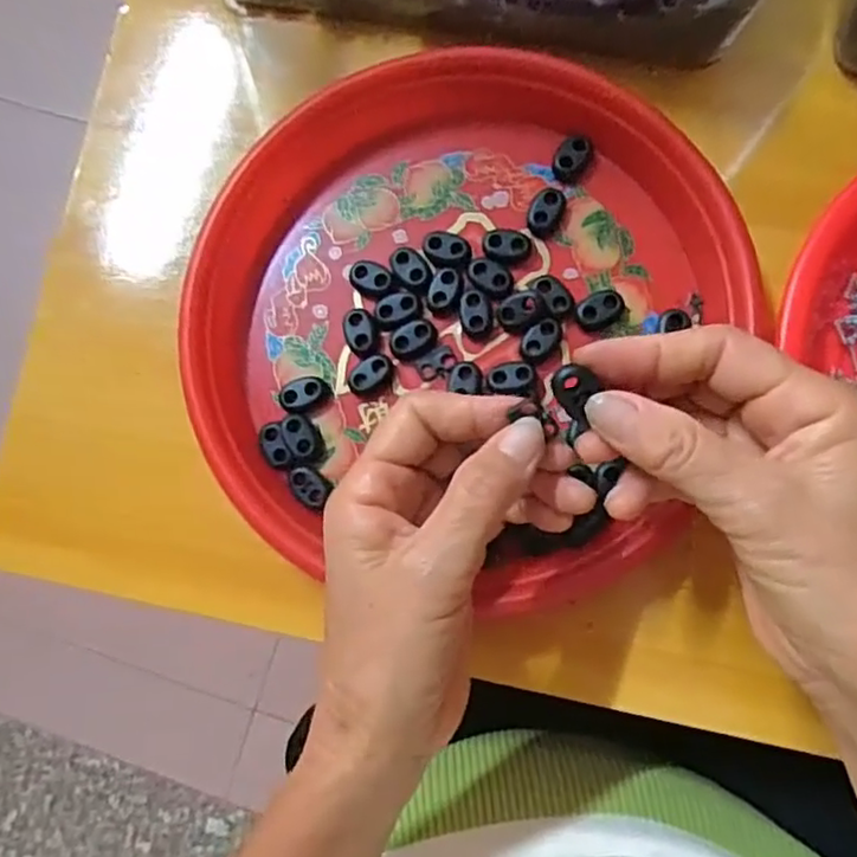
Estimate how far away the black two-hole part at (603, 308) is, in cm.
32.2
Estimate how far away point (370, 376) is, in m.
0.327
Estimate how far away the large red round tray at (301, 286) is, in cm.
31.9
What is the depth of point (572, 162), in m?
0.330
